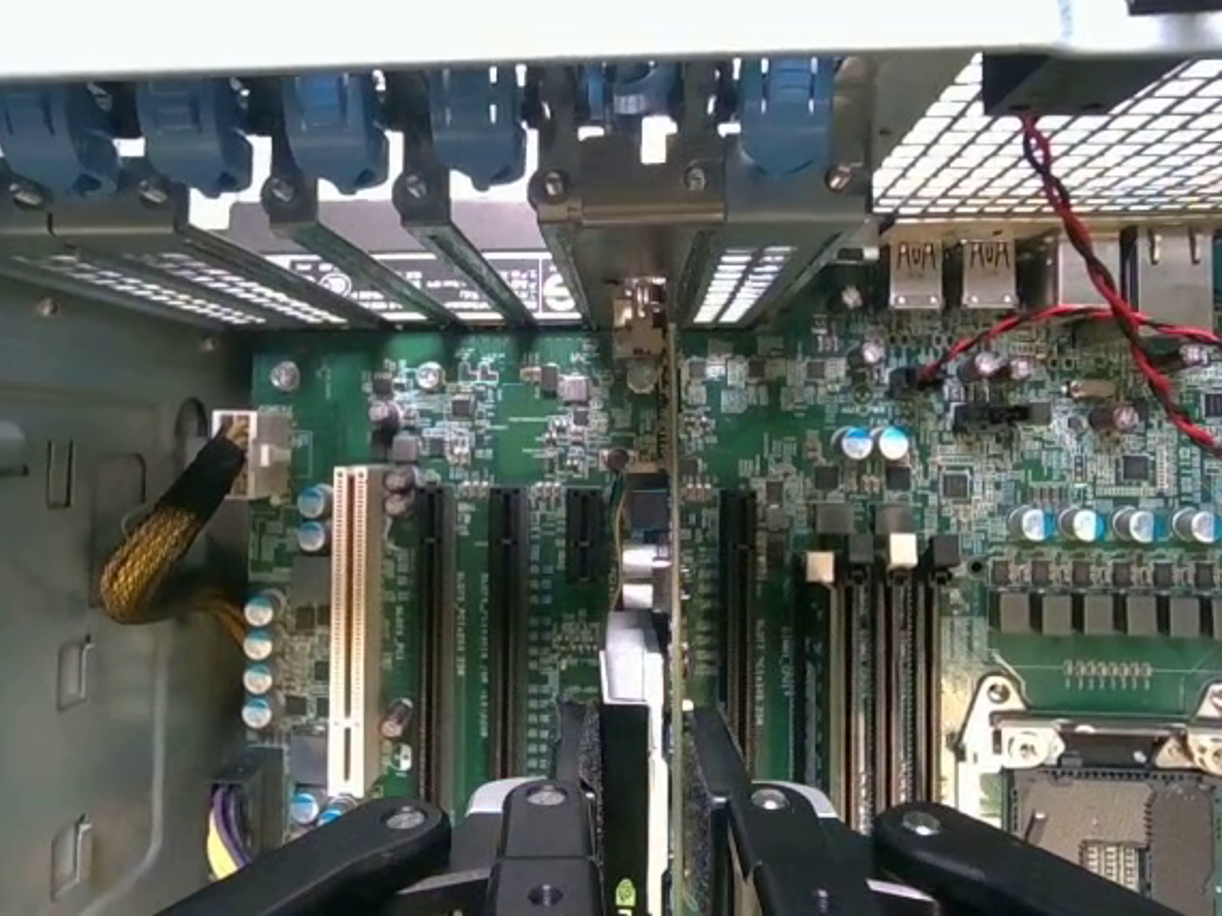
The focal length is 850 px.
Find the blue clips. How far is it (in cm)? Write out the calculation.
Location: (341, 127)
Edge pixels: (289, 140), (379, 122)
Apparent span = √((379 - 289)² + (140 - 122)²) = 92 px
Actual span ≈ 1.2 cm
Depth = focal length × actual span / apparent span = 850 × 1.2 / 92 = 11.1 cm
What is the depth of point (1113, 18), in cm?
7.8
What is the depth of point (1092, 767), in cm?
21.3
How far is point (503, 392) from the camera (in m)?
0.23
